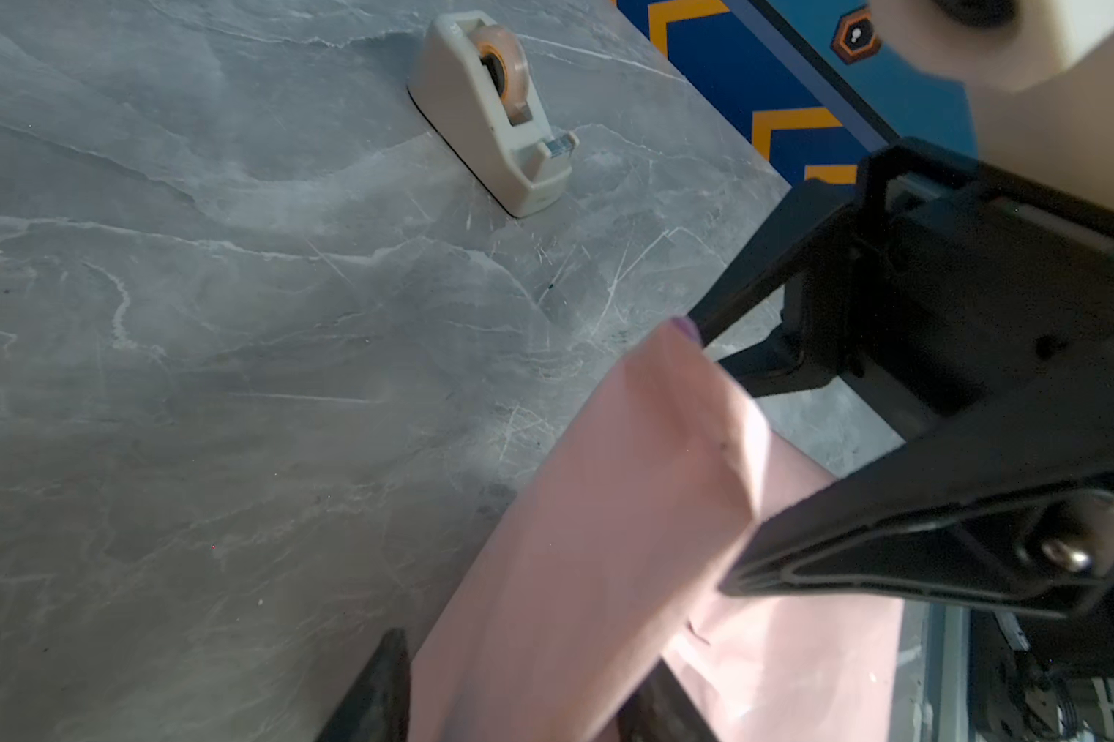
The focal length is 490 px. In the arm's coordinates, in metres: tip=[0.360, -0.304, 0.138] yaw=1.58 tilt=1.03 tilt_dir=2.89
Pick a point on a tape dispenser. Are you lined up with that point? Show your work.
Tape dispenser: pixel (498, 111)
Going straight down, the gripper lands at: (511, 660)
Offset right in the image ≈ 0.028 m, after correcting for the viewing angle (in raw pixels, the point is left of the landing spot)
Offset up in the image ≈ 0.280 m
Image right, in the arm's axes = (cos(yaw), sin(yaw)) = (cos(1.58), sin(1.58)) = (-0.009, 1.000)
Image up, in the arm's axes = (-sin(yaw), cos(yaw)) = (-1.000, -0.009)
Move = offset right * image right + offset up * image up = 0.028 * (-0.009, 1.000) + 0.280 * (-1.000, -0.009) = (-0.280, 0.025) m
Target = tip + move = (0.360, -0.304) + (-0.280, 0.025) = (0.080, -0.279) m
Distance to move = sqrt((-0.280)^2 + 0.025^2) = 0.281 m
Lined up (within 0.02 m)? 0.281 >= 0.02, so no
